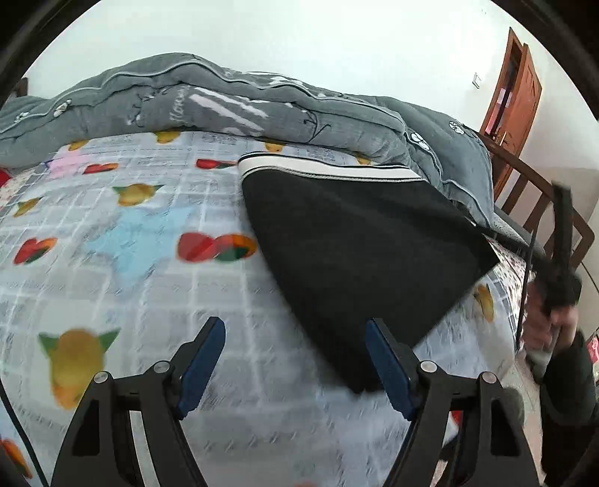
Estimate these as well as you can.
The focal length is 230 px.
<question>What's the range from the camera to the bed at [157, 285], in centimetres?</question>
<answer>16.6 centimetres</answer>
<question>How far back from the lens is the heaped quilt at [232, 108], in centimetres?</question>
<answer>38.9 centimetres</answer>
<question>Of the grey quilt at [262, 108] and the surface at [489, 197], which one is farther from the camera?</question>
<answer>the surface at [489, 197]</answer>
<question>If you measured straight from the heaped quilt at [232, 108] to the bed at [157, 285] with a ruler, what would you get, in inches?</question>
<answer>15.8 inches</answer>
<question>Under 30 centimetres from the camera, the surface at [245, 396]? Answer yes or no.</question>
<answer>yes</answer>
